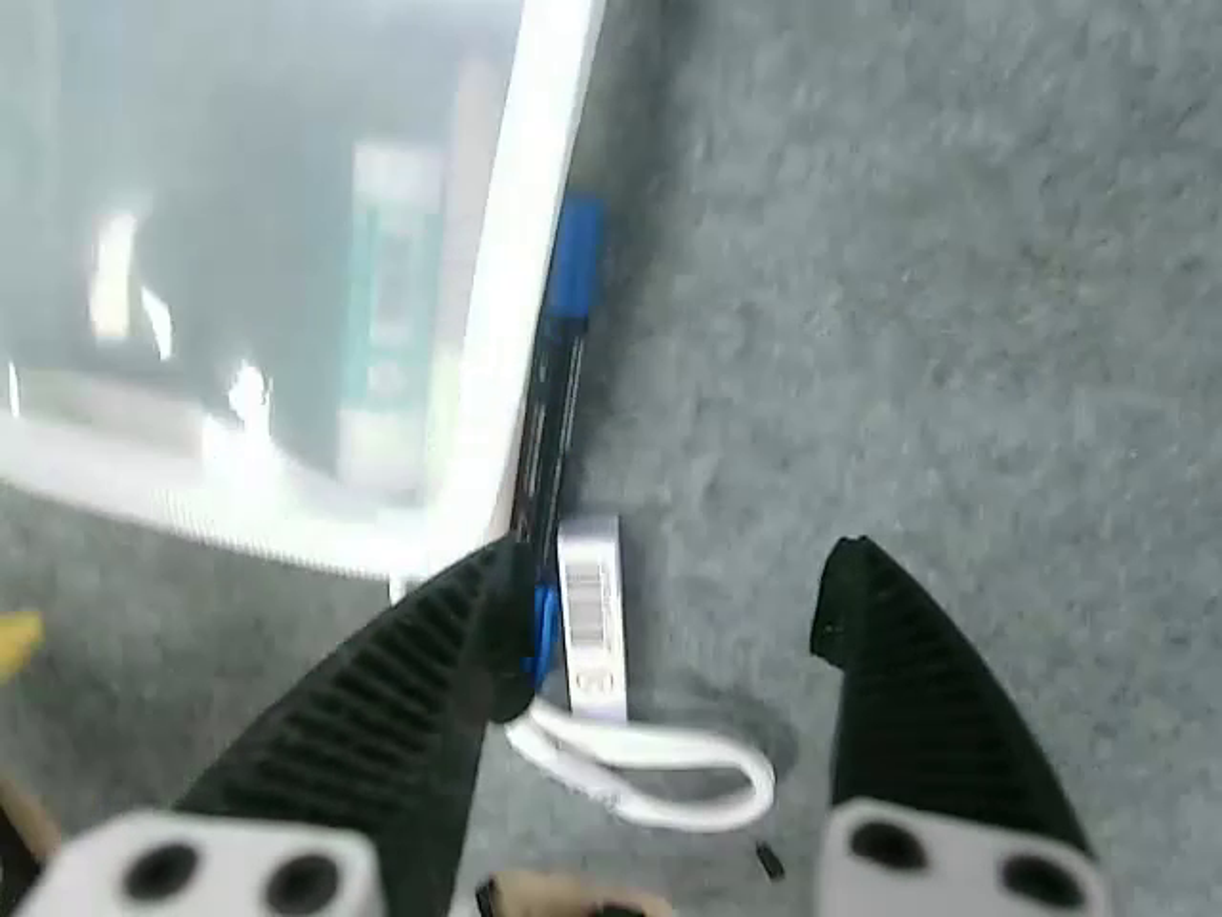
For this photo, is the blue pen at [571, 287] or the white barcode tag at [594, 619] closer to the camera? blue pen
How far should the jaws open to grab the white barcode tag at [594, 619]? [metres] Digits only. 0.016
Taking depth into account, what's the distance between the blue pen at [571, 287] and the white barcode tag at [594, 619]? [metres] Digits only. 0.087
